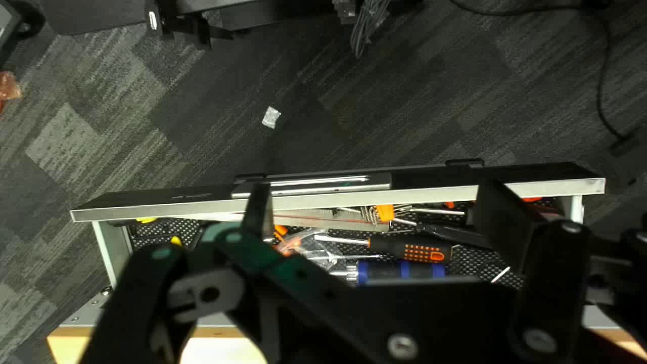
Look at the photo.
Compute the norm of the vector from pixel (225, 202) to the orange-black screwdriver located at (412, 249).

around 25.2 centimetres

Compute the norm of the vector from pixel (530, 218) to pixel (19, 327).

around 240.3 centimetres

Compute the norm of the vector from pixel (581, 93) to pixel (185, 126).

around 130.5 centimetres

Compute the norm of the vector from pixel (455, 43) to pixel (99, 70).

around 125.8 centimetres

